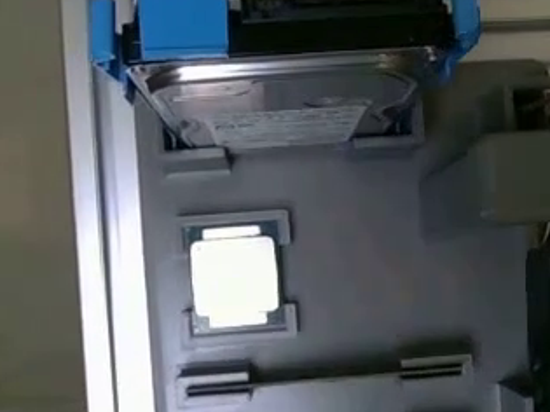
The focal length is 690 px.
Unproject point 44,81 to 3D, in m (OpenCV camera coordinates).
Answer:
(-0.410, -0.219, 1.271)

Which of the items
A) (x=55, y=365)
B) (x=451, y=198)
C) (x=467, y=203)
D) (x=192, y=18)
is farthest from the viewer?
(x=55, y=365)

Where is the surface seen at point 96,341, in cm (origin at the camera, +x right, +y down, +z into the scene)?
(-9.3, 7.1, 35.8)

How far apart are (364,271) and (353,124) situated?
8.8 centimetres

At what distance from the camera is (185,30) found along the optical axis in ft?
0.68

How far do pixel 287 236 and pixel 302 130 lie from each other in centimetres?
6.5

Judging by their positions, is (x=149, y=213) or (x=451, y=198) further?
(x=149, y=213)

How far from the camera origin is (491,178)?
0.718 ft

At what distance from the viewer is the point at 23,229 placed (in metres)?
1.24

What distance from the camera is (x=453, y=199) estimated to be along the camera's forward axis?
0.27 meters

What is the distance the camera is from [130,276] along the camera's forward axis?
36.1 cm

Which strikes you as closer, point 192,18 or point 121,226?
point 192,18

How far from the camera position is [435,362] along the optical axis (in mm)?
329

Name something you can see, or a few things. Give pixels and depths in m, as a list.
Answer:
- gray holder [344, 295]: 0.349 m
- ram [330, 370]: 0.345 m

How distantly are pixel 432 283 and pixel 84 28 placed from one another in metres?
0.23

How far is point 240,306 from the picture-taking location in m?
0.34

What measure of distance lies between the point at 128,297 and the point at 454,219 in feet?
0.58

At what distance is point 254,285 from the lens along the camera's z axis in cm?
33.8
